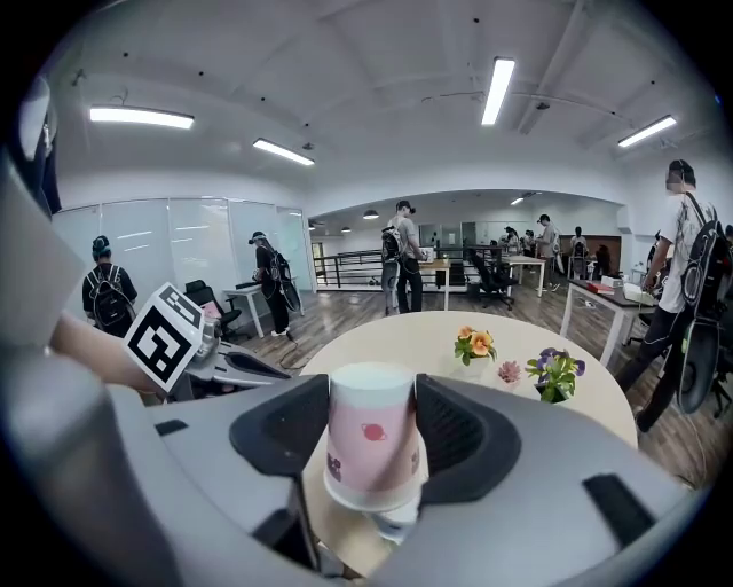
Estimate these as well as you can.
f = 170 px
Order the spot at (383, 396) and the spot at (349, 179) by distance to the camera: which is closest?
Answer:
The spot at (383, 396)
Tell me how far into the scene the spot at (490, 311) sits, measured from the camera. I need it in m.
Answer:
2.41 m
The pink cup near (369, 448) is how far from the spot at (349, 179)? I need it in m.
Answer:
4.35 m
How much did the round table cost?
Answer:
The photo can't tell that
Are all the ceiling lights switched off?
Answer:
No, they are lit
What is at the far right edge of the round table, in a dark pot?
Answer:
A plant with purple flowers
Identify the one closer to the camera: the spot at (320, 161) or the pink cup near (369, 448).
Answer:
The pink cup near (369, 448)
